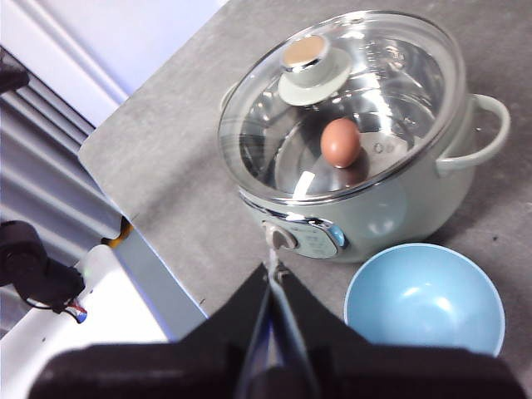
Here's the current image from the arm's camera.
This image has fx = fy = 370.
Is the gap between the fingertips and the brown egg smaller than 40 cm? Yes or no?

Yes

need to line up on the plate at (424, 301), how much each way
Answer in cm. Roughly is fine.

14 cm to the right and 14 cm down

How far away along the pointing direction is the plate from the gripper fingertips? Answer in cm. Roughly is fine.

17 cm

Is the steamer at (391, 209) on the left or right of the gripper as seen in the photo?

Right

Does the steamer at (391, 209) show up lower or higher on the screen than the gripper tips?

Higher

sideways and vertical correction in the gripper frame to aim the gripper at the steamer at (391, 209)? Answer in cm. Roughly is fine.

10 cm to the right and 5 cm down

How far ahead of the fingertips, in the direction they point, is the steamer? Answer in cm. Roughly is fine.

17 cm

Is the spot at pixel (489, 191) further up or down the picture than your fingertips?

Up

